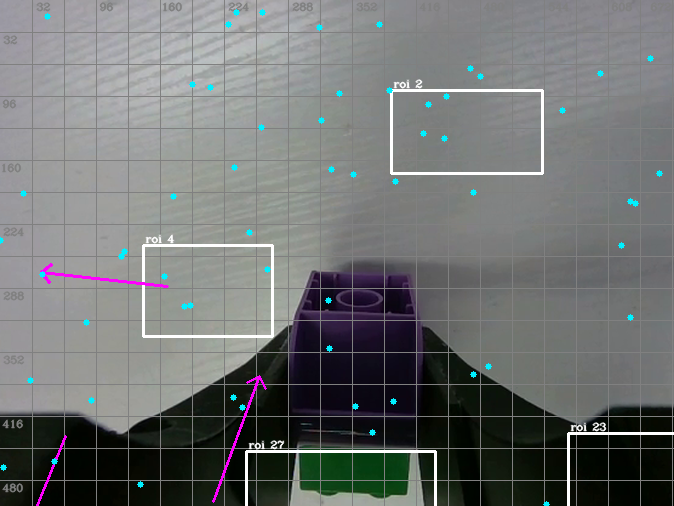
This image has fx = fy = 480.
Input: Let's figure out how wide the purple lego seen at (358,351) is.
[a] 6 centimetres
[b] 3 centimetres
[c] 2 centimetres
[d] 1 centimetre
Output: b
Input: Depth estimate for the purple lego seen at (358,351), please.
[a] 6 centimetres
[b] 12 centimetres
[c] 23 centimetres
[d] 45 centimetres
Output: b
